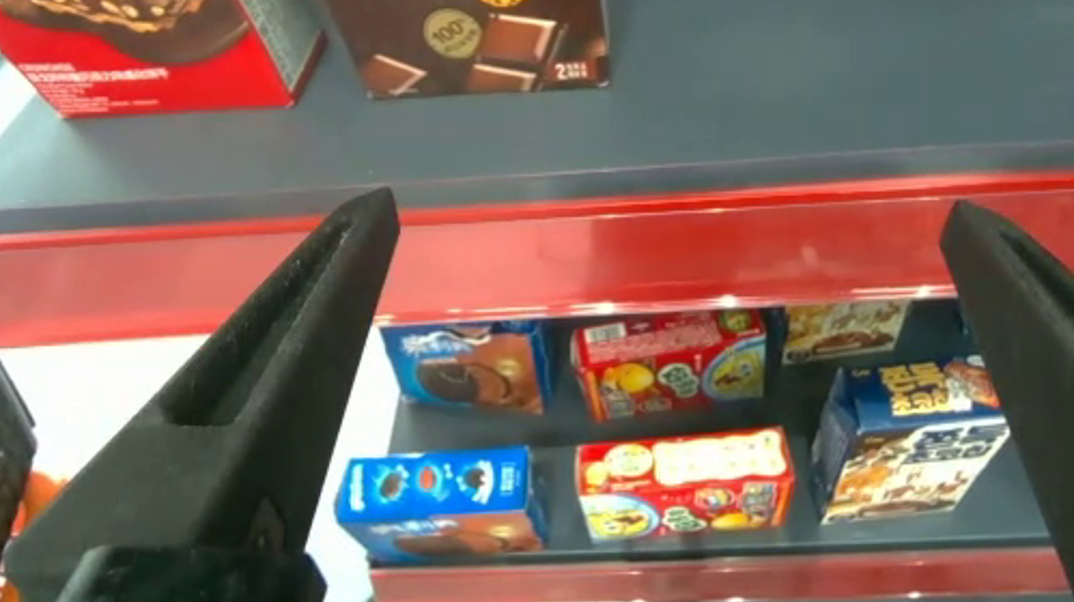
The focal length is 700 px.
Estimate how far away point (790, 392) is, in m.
0.56
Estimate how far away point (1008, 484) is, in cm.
50.2
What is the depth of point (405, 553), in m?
0.49
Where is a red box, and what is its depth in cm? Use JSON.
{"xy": [672, 360], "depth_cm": 52.4}
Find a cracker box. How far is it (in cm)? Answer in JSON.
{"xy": [711, 480], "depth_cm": 45.9}
